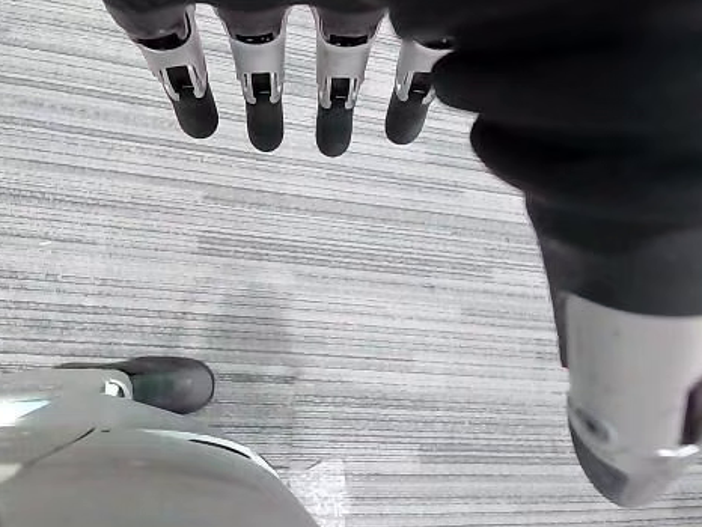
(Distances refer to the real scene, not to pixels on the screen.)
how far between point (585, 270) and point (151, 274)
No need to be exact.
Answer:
~55 cm
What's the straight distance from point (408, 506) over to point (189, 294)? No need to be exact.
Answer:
~40 cm
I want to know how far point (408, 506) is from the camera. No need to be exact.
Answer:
~61 cm
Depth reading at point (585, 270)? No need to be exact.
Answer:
~7 cm
